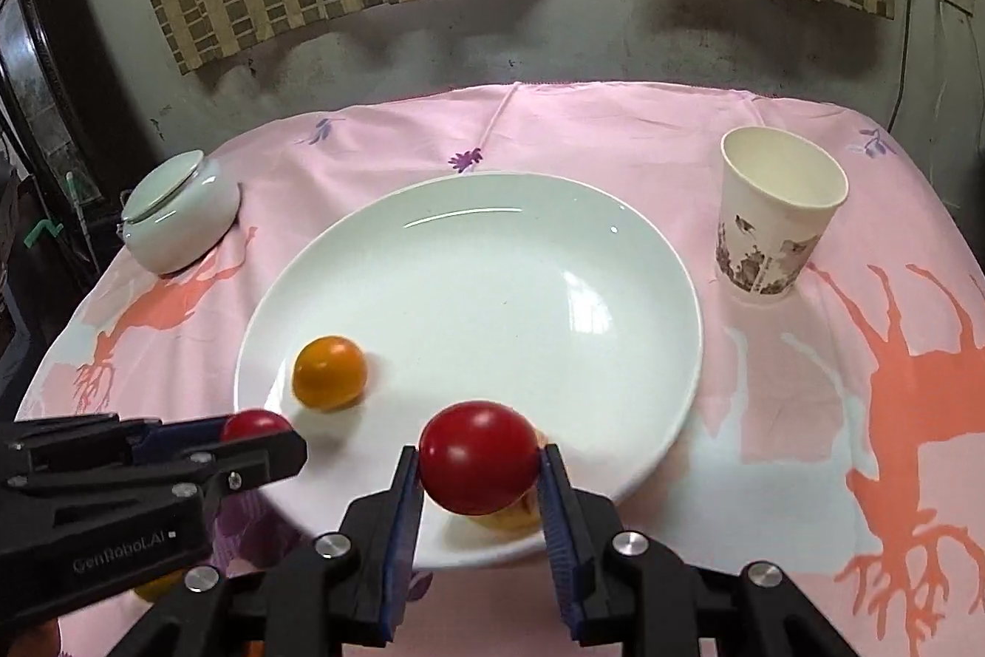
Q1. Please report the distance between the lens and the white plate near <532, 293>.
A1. 26.5 centimeters.

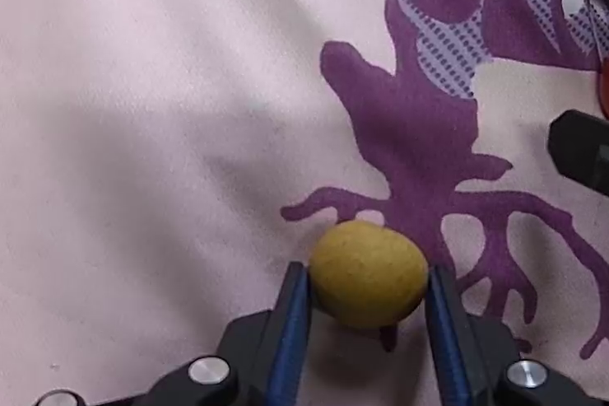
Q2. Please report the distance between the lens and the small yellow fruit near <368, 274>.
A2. 11.4 centimeters.

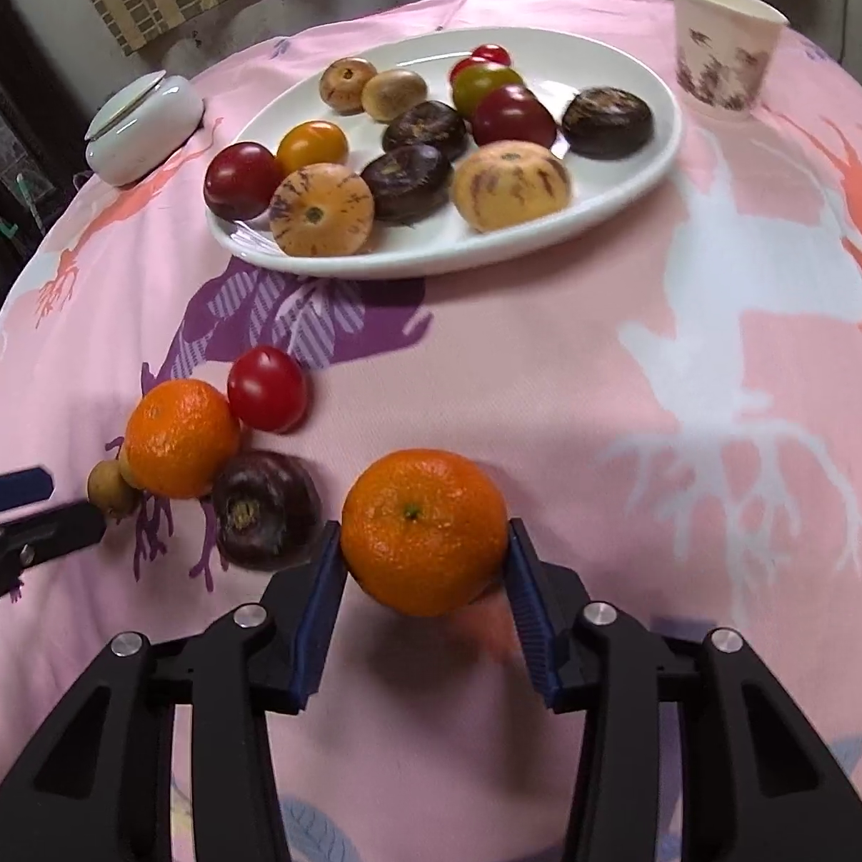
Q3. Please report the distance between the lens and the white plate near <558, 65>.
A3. 20.3 centimeters.

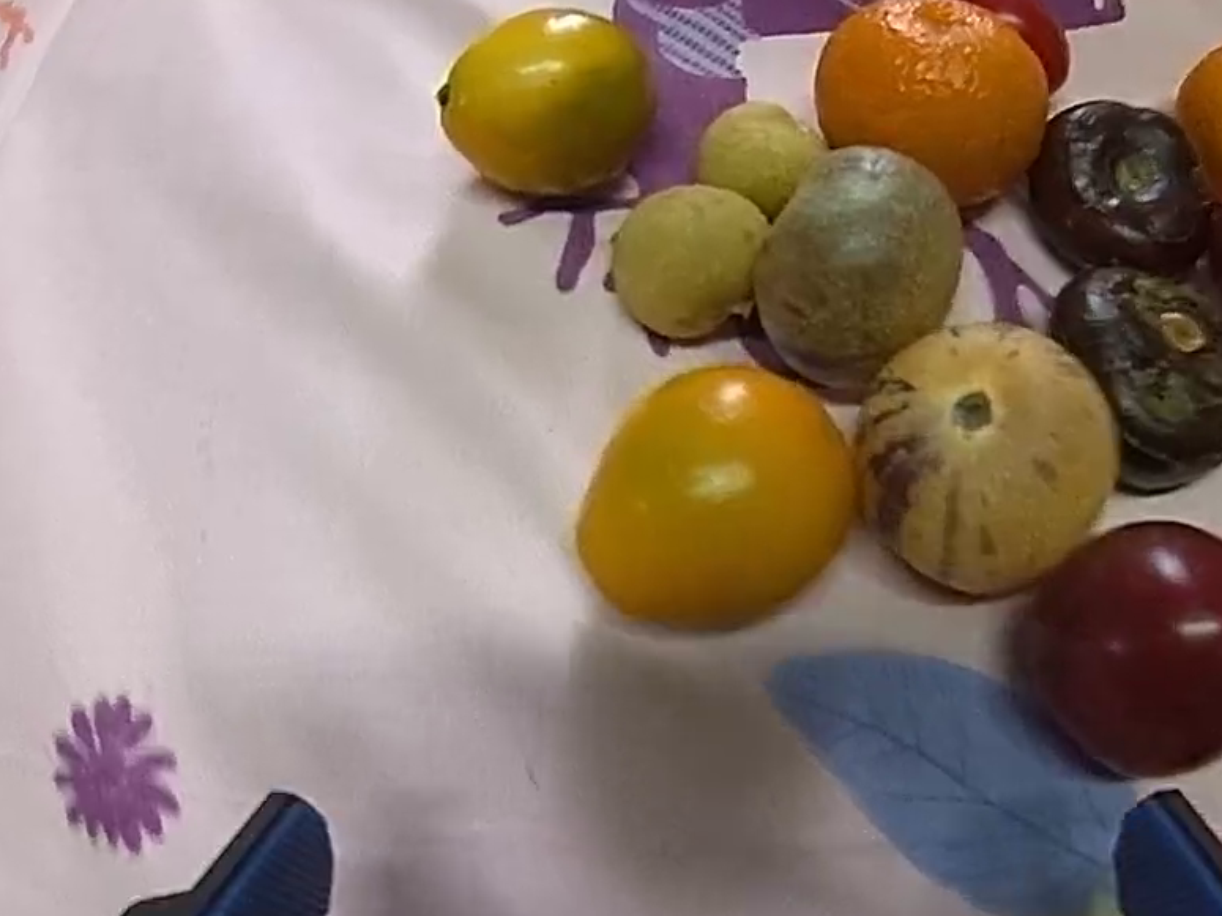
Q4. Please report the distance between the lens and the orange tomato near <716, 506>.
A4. 13.5 centimeters.

